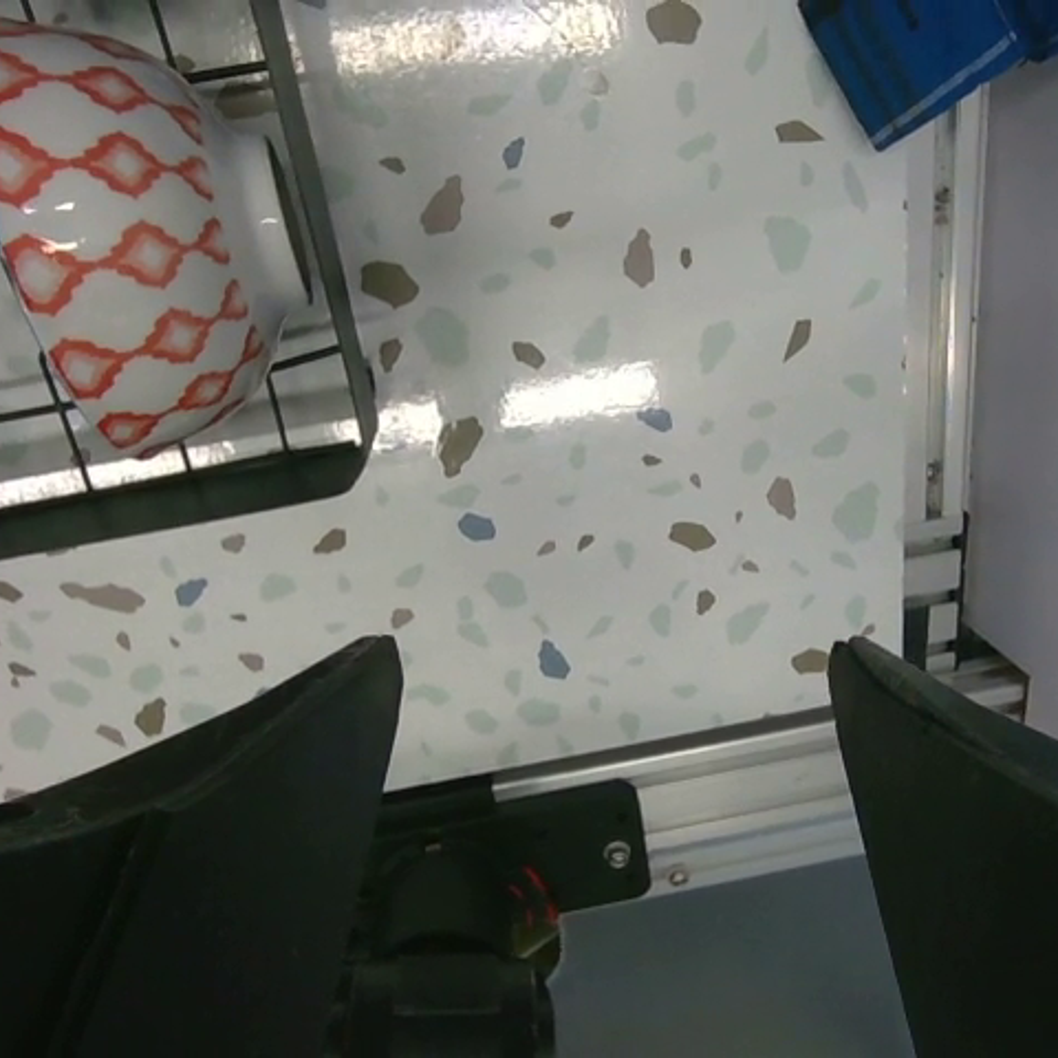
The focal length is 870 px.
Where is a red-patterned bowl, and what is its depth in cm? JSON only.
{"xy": [139, 219], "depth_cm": 20.0}
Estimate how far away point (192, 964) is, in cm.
7.7
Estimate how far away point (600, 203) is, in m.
0.32
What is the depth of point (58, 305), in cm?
19.6
